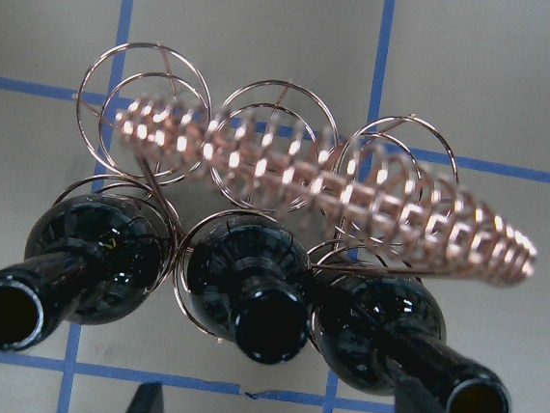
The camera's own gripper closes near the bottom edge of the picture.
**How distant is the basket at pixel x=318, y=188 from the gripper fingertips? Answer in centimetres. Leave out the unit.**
9.7

